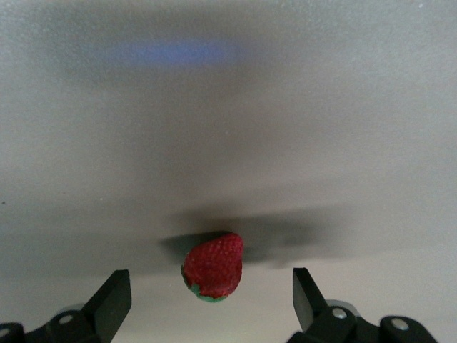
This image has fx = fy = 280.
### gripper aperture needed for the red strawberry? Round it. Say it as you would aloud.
three centimetres

